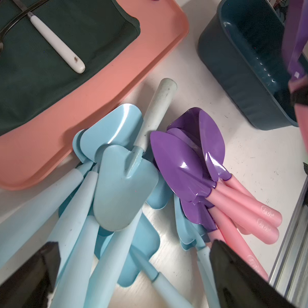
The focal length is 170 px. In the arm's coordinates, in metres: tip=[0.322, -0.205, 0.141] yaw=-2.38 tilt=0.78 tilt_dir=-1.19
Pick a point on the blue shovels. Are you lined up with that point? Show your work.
Blue shovels: at (121, 192)
Spot straight below the gripper: (106, 226)
Error right in the picture ≈ 0.019 m
Error up in the picture ≈ 0.030 m
Picture right, in the arm's axes = (cos(yaw), sin(yaw)) = (cos(-2.38), sin(-2.38)) = (-0.724, -0.690)
Picture up, in the arm's axes = (-sin(yaw), cos(yaw)) = (0.690, -0.724)
Move = error right × picture right + error up × picture up = 0.019 × (-0.724, -0.690) + 0.030 × (0.690, -0.724) = (0.007, -0.035) m
New position = tip + move = (0.322, -0.205) + (0.007, -0.035) = (0.329, -0.240) m
Length of the move = √(0.007² + (-0.035)²) = 0.036 m
Lined up (within 0.02 m)? 0.036 ≥ 0.02, so no
